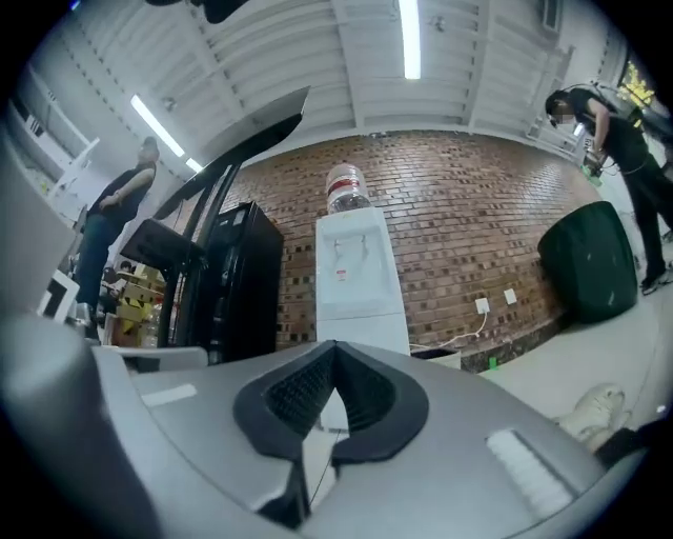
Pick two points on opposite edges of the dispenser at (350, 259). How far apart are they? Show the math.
True size ≈ 28.6 cm
Opposite edges: (317, 260), (393, 259)
Size in pixels = √((393 - 317)² + (260 - 259)²) = 76 px
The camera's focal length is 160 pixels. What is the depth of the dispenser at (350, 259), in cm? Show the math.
Depth = focal length × true size / size in pixels = 160 × 28.6 / 76 = 60.2 cm
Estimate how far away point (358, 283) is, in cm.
56.7
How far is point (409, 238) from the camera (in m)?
0.984
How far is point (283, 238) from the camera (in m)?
1.145
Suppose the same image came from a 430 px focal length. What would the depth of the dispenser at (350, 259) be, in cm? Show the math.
Depth = focal length × true size / size in pixels = 430 × 28.6 / 76 = 161.8 cm
